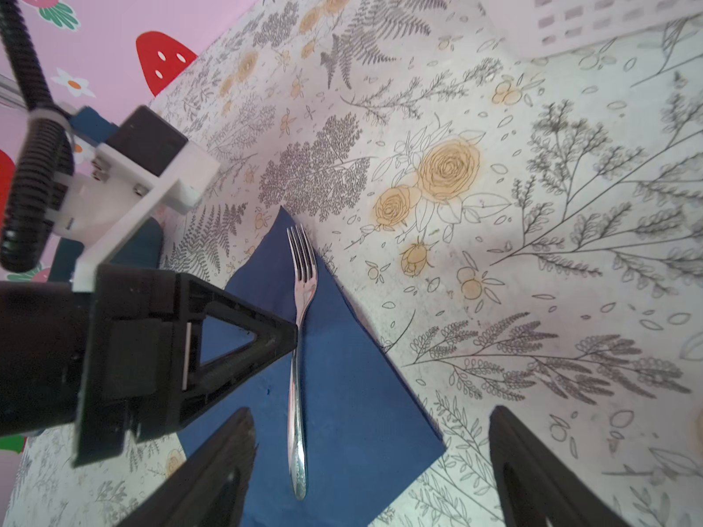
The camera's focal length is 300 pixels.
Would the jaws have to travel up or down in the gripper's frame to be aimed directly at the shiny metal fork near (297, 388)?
down

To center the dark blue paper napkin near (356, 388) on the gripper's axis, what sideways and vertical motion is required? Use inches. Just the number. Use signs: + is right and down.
[-0.3, 2.3]

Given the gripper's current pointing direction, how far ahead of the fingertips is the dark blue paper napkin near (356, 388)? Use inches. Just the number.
2.5

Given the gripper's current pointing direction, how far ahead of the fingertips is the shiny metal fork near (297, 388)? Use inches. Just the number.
3.1

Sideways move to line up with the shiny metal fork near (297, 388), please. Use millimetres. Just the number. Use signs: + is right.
-48

